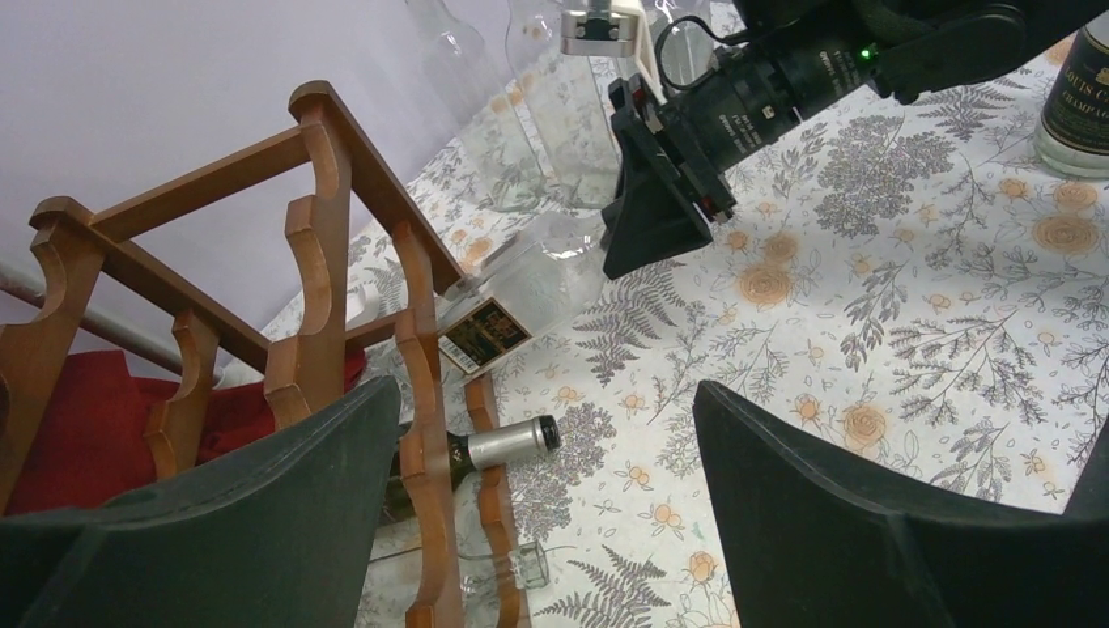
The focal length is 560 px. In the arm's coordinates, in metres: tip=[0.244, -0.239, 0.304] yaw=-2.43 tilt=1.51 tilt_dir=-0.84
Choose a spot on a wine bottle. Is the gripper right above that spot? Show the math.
Wine bottle: at (518, 441)
Where the gripper would land: (688, 594)
Offset right in the picture ≈ -0.110 m
Offset up in the picture ≈ 0.107 m
Picture right, in the arm's axes = (cos(yaw), sin(yaw)) = (cos(-2.43), sin(-2.43)) = (-0.757, -0.653)
Picture up, in the arm's axes = (-sin(yaw), cos(yaw)) = (0.653, -0.757)
Move = offset right × picture right + offset up × picture up = -0.110 × (-0.757, -0.653) + 0.107 × (0.653, -0.757) = (0.153, -0.009) m
Target = tip + move = (0.244, -0.239) + (0.153, -0.009) = (0.397, -0.248) m
Length of the move = √(0.153² + (-0.009)²) = 0.153 m
Lined up (within 0.02 m)? 0.153 ≥ 0.02, so no
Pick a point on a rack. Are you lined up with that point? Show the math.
Rack: at (83, 247)
Where the gripper would land: (688, 594)
Offset right in the picture ≈ -0.364 m
Offset up in the picture ≈ 0.199 m
Picture right, in the arm's axes = (cos(yaw), sin(yaw)) = (cos(-2.43), sin(-2.43)) = (-0.757, -0.653)
Picture up, in the arm's axes = (-sin(yaw), cos(yaw)) = (0.653, -0.757)
Move = offset right × picture right + offset up × picture up = -0.364 × (-0.757, -0.653) + 0.199 × (0.653, -0.757) = (0.405, 0.087) m
Target = tip + move = (0.244, -0.239) + (0.405, 0.087) = (0.649, -0.152) m
Length of the move = √(0.405² + 0.087²) = 0.414 m
Lined up (within 0.02 m)? 0.414 ≥ 0.02, so no
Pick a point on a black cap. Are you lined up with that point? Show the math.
Black cap: at (552, 438)
Where the gripper would land: (688, 594)
Offset right in the picture ≈ -0.085 m
Offset up in the picture ≈ 0.109 m
Picture right, in the arm's axes = (cos(yaw), sin(yaw)) = (cos(-2.43), sin(-2.43)) = (-0.757, -0.653)
Picture up, in the arm's axes = (-sin(yaw), cos(yaw)) = (0.653, -0.757)
Move = offset right × picture right + offset up × picture up = -0.085 × (-0.757, -0.653) + 0.109 × (0.653, -0.757) = (0.136, -0.027) m
Target = tip + move = (0.244, -0.239) + (0.136, -0.027) = (0.380, -0.266) m
Length of the move = √(0.136² + (-0.027)²) = 0.139 m
Lined up (within 0.02 m)? 0.139 ≥ 0.02, so no
